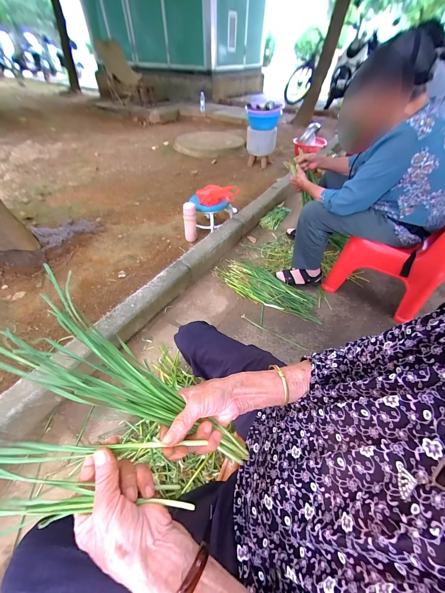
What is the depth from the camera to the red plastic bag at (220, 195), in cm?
143.6
